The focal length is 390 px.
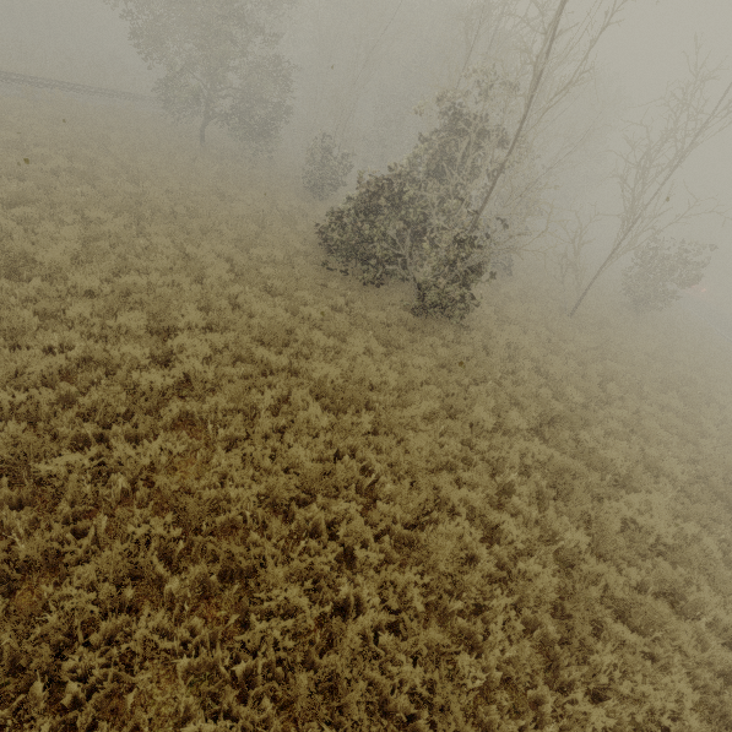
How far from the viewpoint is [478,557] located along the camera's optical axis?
19.1 ft

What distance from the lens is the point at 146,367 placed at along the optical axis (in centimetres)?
673

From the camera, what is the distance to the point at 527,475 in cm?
790

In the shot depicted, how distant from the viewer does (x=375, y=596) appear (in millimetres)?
4755

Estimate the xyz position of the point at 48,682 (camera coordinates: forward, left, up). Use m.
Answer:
(3.17, 2.64, -2.62)

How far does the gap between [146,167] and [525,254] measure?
24.8 meters

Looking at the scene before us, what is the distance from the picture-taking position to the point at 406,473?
6940 mm

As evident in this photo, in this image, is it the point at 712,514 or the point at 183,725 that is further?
the point at 712,514

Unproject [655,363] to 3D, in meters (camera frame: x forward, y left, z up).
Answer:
(16.90, -12.28, 0.10)

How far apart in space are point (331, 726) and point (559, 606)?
379 centimetres

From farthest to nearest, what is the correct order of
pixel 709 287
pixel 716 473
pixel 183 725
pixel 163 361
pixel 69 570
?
1. pixel 709 287
2. pixel 716 473
3. pixel 163 361
4. pixel 69 570
5. pixel 183 725

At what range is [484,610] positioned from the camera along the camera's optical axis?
5381 millimetres

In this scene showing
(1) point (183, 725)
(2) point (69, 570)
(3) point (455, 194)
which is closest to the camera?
(1) point (183, 725)

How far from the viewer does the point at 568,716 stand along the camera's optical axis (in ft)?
15.1

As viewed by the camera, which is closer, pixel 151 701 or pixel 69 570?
pixel 151 701

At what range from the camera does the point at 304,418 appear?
261 inches

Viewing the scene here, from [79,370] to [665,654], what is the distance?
31.4 ft

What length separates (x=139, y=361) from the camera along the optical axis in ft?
22.3

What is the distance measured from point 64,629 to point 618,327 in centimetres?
2254

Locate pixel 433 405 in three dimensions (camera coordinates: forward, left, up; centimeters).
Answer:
(819, -140, -82)

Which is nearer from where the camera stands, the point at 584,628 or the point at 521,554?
the point at 584,628

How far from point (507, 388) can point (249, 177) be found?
679 inches
